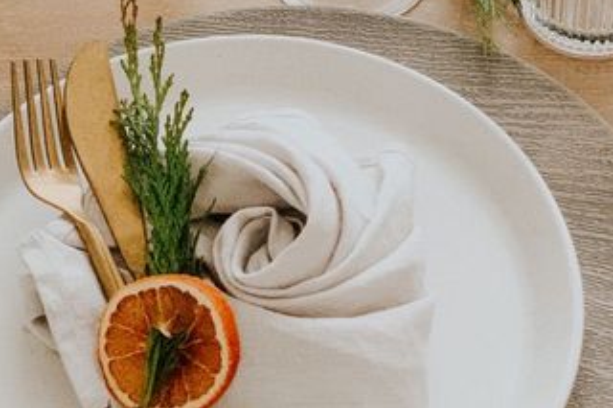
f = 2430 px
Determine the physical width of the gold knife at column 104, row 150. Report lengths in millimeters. Approx. 18mm
